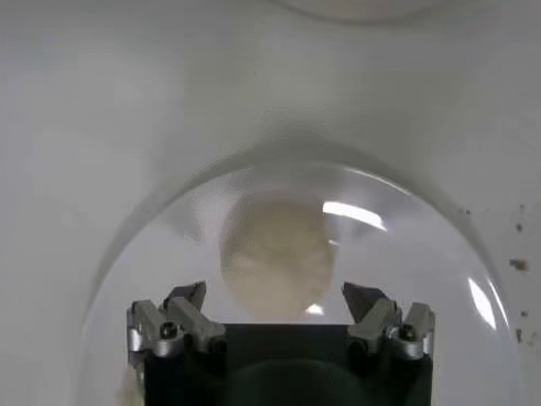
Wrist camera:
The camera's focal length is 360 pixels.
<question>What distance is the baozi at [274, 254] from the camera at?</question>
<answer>27.0cm.</answer>
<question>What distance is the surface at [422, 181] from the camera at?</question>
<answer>28.7cm.</answer>
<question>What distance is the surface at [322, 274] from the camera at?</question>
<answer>27.3cm.</answer>
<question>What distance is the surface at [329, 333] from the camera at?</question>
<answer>16.0cm.</answer>
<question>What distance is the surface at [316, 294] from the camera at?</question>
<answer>27.2cm.</answer>
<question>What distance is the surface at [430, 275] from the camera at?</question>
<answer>27.5cm.</answer>
